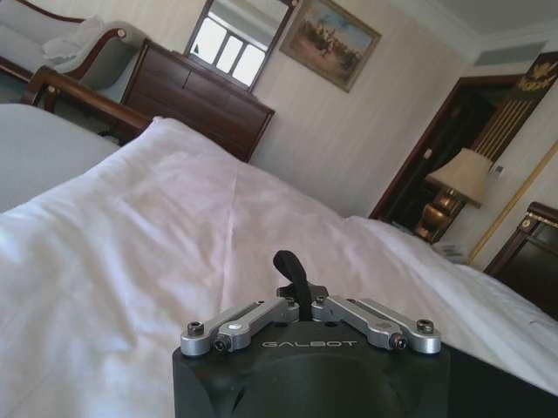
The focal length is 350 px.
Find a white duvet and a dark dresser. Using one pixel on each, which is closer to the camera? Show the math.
White duvet: at (163, 239), depth ≈ 54.5 cm
Dark dresser: at (169, 86), depth ≈ 274.4 cm
Compare the depths: 54.5 < 274.4
Closer: white duvet
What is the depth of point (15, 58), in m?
2.344
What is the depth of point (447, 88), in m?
3.518
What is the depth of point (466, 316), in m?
1.036
